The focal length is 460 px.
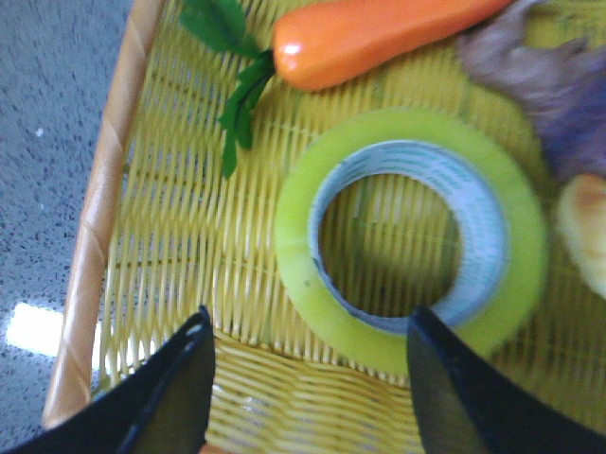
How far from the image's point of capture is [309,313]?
7.45 inches

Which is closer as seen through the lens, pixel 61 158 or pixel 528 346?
pixel 528 346

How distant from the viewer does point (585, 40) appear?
23.7 centimetres

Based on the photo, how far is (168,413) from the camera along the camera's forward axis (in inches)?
3.15

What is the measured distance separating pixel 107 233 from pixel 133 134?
4.5 cm

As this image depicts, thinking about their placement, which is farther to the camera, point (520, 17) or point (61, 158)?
point (61, 158)

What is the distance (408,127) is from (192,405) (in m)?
0.15

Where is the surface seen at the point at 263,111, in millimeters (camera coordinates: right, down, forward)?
(-24, -60, 262)

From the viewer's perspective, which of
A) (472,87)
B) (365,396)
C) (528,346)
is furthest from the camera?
(472,87)

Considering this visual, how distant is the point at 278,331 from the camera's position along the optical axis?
238mm

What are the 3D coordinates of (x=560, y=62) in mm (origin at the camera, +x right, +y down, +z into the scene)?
(124, -76, 229)

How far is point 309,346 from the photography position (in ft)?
0.77

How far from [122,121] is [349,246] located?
12.5 cm

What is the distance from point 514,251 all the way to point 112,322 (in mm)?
171

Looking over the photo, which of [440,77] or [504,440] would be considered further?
[440,77]

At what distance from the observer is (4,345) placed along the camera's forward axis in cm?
24.9

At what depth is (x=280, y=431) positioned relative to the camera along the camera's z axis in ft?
0.64

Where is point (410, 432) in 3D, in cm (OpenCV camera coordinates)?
(4.5, 9.4, 20.3)

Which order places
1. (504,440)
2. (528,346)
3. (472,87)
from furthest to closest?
1. (472,87)
2. (528,346)
3. (504,440)

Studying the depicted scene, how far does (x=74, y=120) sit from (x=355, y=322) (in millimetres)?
202

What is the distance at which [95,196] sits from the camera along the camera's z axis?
194 mm

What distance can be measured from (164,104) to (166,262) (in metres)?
0.07

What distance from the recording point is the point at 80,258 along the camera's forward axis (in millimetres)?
190
